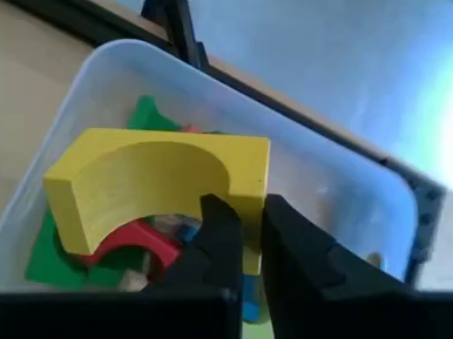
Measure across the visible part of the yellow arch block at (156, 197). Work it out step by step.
Physical size ≈ 5.8 cm
Edges: (45, 188), (261, 206)
Apparent size = √((261 - 45)² + (206 - 188)²) = 217 px
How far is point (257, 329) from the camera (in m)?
0.205
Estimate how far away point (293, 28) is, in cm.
127.6
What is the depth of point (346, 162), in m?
0.270
